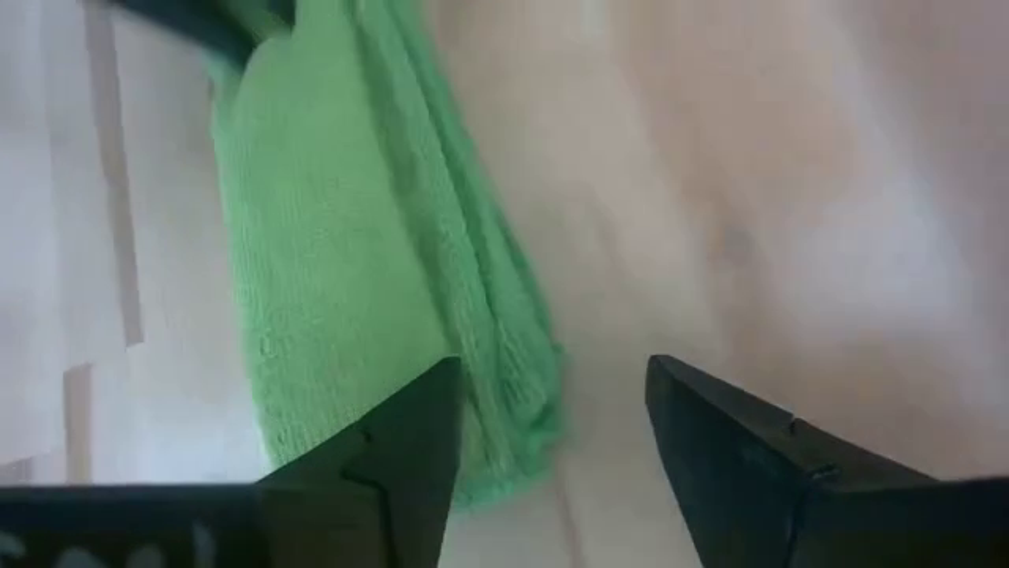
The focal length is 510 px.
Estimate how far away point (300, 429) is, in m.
0.123
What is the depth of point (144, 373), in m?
0.172
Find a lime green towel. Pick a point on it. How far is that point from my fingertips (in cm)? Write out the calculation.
Where the fingertips would meet: pixel (555, 373), depth ≈ 10.9 cm
Lime green towel: pixel (383, 278), depth ≈ 13.0 cm
Ahead = object depth − fingertip depth = 13.0 − 10.9 = 2.1 cm
Right of the fingertips ≈ -4.2 cm
Down from the fingertips ≈ -2.0 cm
Total distance = √(ahead² + right² + down²) = √(2.1² + (-4.2)² + (-2.0)²) = 5.1 cm
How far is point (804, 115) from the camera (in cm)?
11.1
